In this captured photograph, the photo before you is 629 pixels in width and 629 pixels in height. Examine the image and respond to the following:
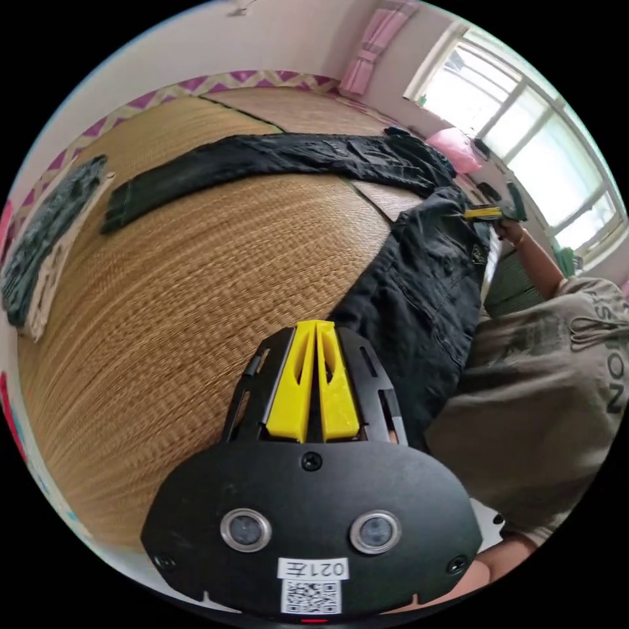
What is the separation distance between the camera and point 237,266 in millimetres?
256

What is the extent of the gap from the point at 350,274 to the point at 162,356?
313 millimetres

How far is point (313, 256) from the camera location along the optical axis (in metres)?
0.301

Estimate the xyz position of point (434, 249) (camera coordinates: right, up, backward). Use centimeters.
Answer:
(29.9, 18.2, -39.5)

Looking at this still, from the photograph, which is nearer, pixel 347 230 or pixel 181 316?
pixel 181 316

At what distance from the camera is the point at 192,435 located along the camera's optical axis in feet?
0.552

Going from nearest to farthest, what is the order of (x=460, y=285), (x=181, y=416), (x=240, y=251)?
(x=181, y=416) < (x=240, y=251) < (x=460, y=285)

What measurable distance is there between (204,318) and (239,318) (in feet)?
0.162

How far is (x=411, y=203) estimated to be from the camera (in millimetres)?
466

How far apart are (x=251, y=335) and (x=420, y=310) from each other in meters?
0.284

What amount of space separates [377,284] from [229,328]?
0.793ft

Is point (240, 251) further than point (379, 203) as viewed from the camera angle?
No

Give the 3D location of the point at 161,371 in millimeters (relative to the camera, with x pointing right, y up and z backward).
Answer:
(-202, -67, -180)

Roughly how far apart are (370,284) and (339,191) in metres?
0.271

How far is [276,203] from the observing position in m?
0.321

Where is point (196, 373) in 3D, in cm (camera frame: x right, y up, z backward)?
(-15.1, -6.7, -19.4)

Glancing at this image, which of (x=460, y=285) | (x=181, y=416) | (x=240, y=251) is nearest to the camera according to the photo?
(x=181, y=416)

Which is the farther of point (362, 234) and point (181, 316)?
point (362, 234)

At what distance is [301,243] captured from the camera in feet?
0.995

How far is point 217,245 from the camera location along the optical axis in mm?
259

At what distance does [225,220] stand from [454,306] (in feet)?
1.654

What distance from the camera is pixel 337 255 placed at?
31.4 cm

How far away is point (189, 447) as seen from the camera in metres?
0.161
